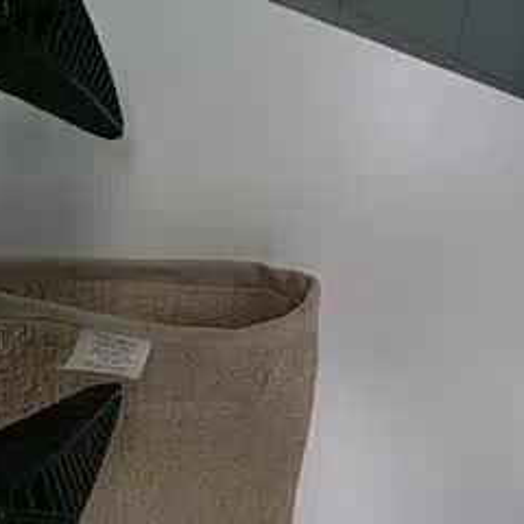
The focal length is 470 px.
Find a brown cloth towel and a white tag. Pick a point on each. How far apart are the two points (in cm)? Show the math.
Brown cloth towel: pixel (204, 459), depth: about 23.3 cm
White tag: pixel (110, 354), depth: about 20.2 cm
Gap across the image: about 6.7 cm
Depth gap = 23.3 - 20.2 = 3.1 cm
Total distance = sqrt(gap across the image^2 + depth gap^2) = sqrt(6.7^2 + 3.1^2) = 7.4 cm
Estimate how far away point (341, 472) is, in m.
0.30
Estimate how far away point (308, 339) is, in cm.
24.0
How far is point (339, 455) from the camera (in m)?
0.30
